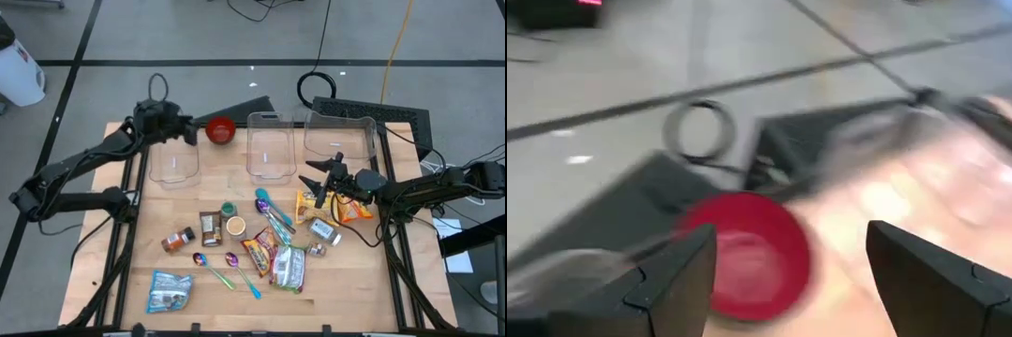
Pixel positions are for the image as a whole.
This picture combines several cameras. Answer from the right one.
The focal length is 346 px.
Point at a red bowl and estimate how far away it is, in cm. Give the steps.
Pixel: (750, 255)
Opposite edges: (726, 195), (778, 317)
Apparent size = sqrt((778 - 726)^2 + (317 - 195)^2) = 133 px
Actual size: about 10.5 cm
Depth = focal length * actual size / apparent size = 346 * 10.5 / 133 = 27.3 cm
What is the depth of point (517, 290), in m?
0.167
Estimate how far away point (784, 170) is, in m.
0.862
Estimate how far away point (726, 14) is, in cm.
252.7
